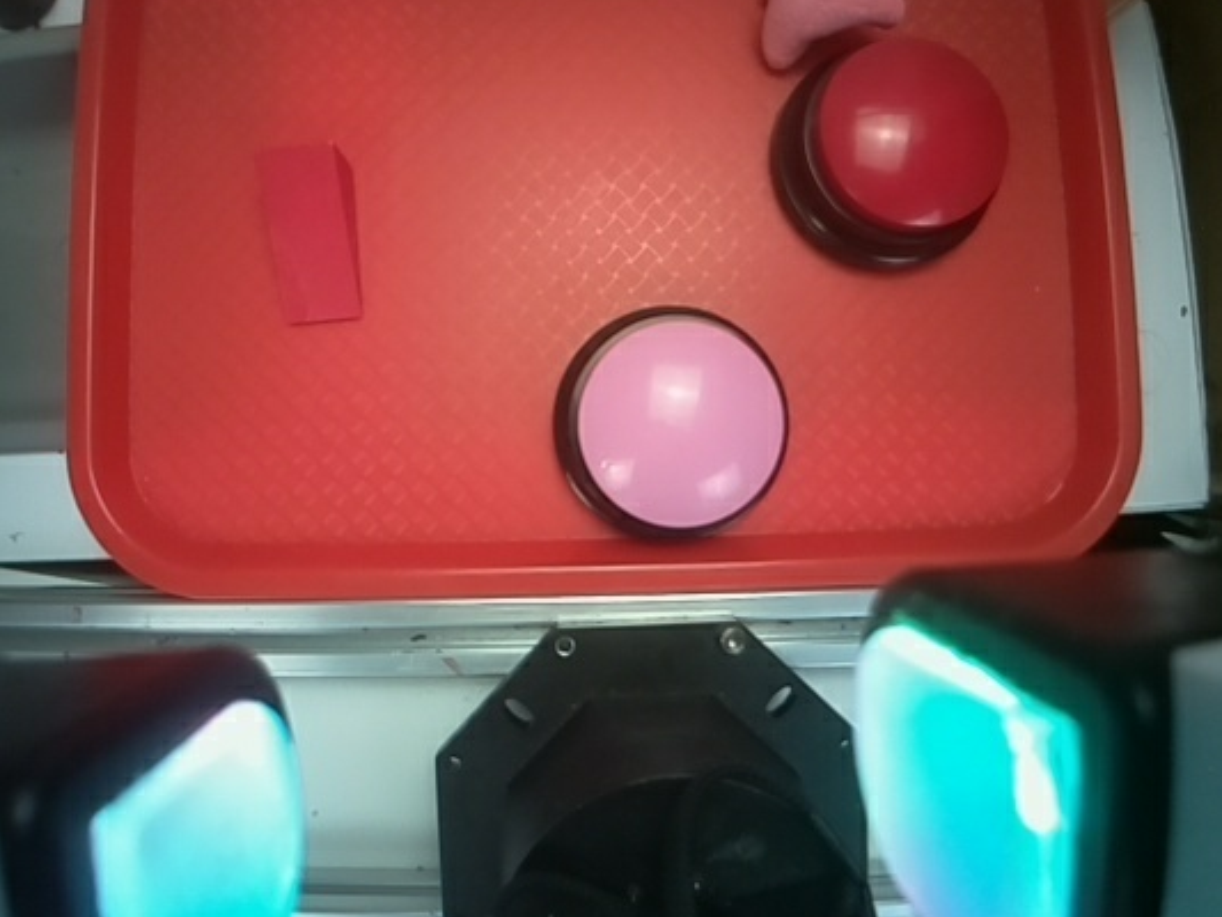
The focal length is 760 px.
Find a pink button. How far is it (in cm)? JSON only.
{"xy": [677, 422], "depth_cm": 25.3}
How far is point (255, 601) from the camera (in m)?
0.274
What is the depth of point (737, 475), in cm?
25.4
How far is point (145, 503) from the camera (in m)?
0.282
